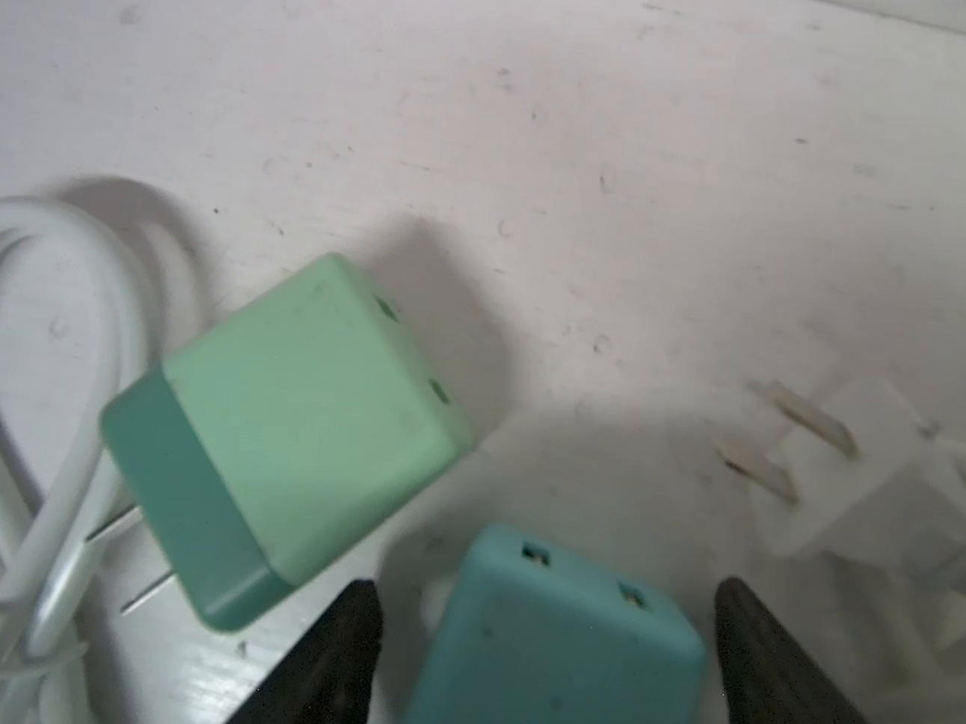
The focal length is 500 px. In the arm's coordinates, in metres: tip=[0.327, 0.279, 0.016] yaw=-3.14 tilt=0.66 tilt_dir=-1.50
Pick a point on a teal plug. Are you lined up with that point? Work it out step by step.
Teal plug: at (547, 659)
Spot straight below the gripper: (542, 603)
Offset right in the image ≈ 0.002 m
Offset up in the image ≈ 0.000 m
Image right, in the arm's axes = (cos(yaw), sin(yaw)) = (cos(-3.14), sin(-3.14)) = (-1.000, -0.002)
Image up, in the arm's axes = (-sin(yaw), cos(yaw)) = (0.002, -1.000)
Move = offset right × image right + offset up × image up = 0.002 × (-1.000, -0.002) + 0.000 × (0.002, -1.000) = (-0.002, 0.000) m
New position = tip + move = (0.327, 0.279) + (-0.002, 0.000) = (0.325, 0.279) m
Length of the move = √((-0.002)² + 0.000²) = 0.002 m
Lined up (within 0.02 m)? 0.002 < 0.02, so yes
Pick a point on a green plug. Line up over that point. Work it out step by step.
Green plug: at (291, 435)
Spot straight below the gripper: (542, 603)
Offset right in the image ≈ -0.038 m
Offset up in the image ≈ 0.030 m
Image right, in the arm's axes = (cos(yaw), sin(yaw)) = (cos(-3.14), sin(-3.14)) = (-1.000, -0.002)
Image up, in the arm's axes = (-sin(yaw), cos(yaw)) = (0.002, -1.000)
Move = offset right × image right + offset up × image up = -0.038 × (-1.000, -0.002) + 0.030 × (0.002, -1.000) = (0.038, -0.030) m
New position = tip + move = (0.327, 0.279) + (0.038, -0.030) = (0.365, 0.249) m
Length of the move = √(0.038² + (-0.030)²) = 0.048 m
Lined up before moving (within 0.02 m)? 0.048 ≥ 0.02, so no
